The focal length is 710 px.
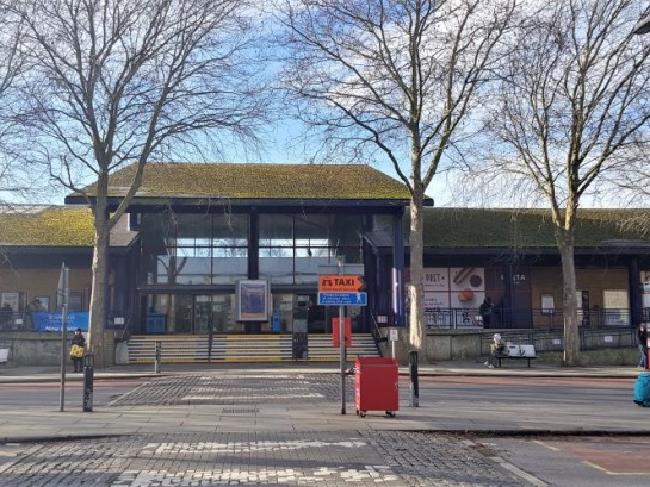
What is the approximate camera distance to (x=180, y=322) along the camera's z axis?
37.0 metres

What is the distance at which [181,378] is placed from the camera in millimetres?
23592

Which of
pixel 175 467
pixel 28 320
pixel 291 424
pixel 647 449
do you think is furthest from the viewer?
pixel 28 320

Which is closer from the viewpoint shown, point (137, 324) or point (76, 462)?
point (76, 462)

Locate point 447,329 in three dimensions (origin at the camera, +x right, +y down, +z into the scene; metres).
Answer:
(5.77, 4.03, 33.23)

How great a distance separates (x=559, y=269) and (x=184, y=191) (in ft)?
68.5

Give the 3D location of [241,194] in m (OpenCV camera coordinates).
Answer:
(-4.03, -2.36, 34.29)

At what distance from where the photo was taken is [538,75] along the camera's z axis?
90.5 feet

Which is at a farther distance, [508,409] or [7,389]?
[7,389]

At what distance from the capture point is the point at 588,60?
2738 centimetres

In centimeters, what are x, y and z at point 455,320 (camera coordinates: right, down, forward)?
(648, 386, 3525)

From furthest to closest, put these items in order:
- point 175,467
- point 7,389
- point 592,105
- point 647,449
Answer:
point 592,105, point 7,389, point 647,449, point 175,467

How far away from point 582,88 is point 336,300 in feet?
60.0

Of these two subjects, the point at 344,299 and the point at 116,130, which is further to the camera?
the point at 116,130

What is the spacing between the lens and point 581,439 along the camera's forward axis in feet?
37.9

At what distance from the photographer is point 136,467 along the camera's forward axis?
9.15 m

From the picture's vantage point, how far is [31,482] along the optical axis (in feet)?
27.6

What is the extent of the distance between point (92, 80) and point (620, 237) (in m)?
28.5

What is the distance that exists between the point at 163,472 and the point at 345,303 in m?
6.00

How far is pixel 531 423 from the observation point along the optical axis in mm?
12856

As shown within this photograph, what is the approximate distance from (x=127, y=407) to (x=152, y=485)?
7969 mm

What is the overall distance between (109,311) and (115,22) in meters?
14.5

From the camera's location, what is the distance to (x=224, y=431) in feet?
39.9
